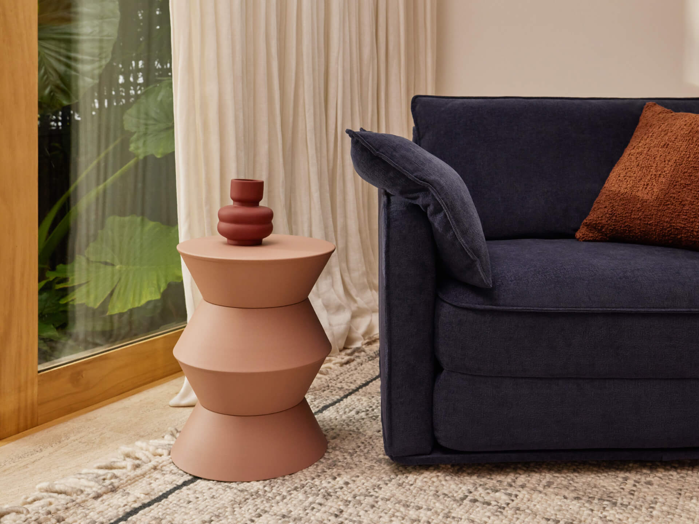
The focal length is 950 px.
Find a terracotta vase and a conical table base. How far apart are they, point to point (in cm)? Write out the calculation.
Terracotta vase: at (245, 214), depth ≈ 218.5 cm
Conical table base: at (249, 444), depth ≈ 214.7 cm
Offset in the image plane ≈ 52.0 cm
Depth offset = 218.5 − 214.7 = 3.8 cm
Total distance = √(offset in the image plane² + depth offset²) = √(52.0² + 3.8²) = 52.1 cm
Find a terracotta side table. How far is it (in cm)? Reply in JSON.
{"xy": [251, 358], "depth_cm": 211.8}
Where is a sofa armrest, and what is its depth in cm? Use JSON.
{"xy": [406, 326], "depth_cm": 210.3}
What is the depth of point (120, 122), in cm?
264.6
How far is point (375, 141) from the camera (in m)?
2.081
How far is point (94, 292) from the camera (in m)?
2.628
